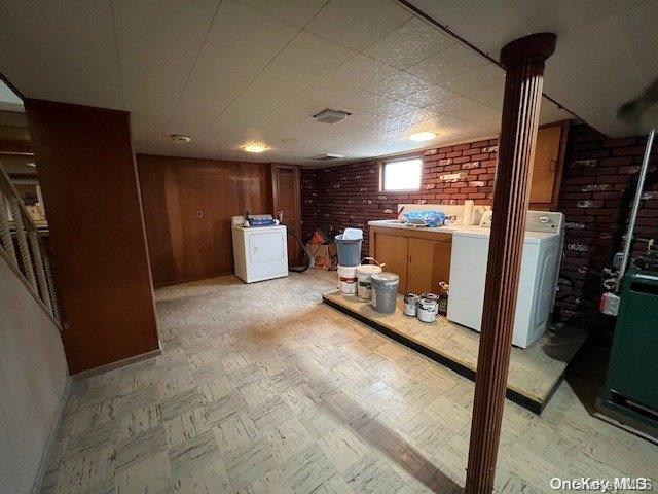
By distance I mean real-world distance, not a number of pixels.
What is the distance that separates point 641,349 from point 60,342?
3984 mm

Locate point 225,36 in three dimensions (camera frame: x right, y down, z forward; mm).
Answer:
(-466, -947, 1179)

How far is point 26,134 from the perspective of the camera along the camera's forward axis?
313cm

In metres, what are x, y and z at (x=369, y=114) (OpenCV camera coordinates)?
(0.36, -1.16, 2.29)

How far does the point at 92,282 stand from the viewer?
2.13 meters

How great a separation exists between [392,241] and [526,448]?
2.34 meters

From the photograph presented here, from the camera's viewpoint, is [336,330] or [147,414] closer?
[147,414]

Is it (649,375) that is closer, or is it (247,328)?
(649,375)

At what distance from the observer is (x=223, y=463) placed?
1438 mm

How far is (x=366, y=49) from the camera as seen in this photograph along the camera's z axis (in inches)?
51.0

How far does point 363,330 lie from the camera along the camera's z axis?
2836mm

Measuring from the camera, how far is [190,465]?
4.70 ft

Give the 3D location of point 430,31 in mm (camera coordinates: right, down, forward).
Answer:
(438, -932, 1132)

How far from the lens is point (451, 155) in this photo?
352 cm

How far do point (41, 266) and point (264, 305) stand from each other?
2215 mm

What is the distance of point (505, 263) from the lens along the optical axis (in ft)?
3.30

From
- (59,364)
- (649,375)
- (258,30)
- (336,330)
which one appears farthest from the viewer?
(336,330)

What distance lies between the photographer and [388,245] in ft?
11.6

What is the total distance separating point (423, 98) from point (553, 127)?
1.61 m

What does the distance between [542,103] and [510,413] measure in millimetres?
2261

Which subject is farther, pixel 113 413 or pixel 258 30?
pixel 113 413

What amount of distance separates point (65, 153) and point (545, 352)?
4.12 meters

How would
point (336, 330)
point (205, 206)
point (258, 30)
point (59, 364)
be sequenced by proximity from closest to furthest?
point (258, 30) < point (59, 364) < point (336, 330) < point (205, 206)
